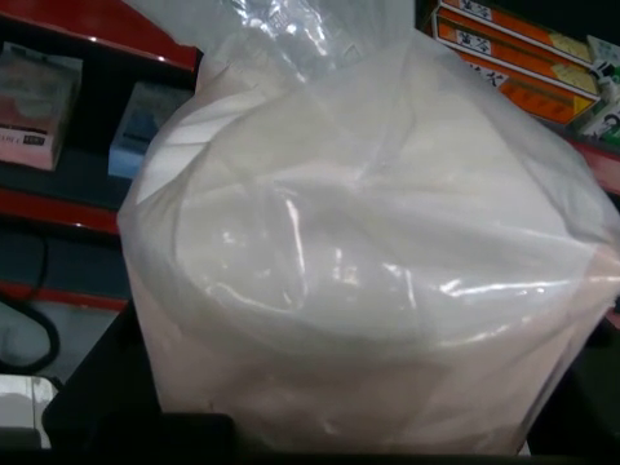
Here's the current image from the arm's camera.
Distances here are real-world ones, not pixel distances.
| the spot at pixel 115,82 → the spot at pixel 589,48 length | 710 mm |
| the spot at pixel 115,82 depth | 744 mm |
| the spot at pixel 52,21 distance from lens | 339 mm |
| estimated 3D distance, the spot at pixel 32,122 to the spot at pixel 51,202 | 128 mm |
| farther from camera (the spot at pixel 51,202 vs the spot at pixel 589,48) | the spot at pixel 51,202 |
